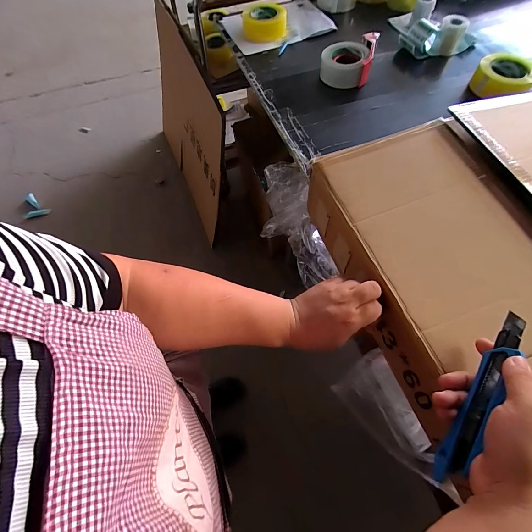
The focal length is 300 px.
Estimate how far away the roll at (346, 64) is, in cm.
77.2
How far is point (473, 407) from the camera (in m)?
0.272
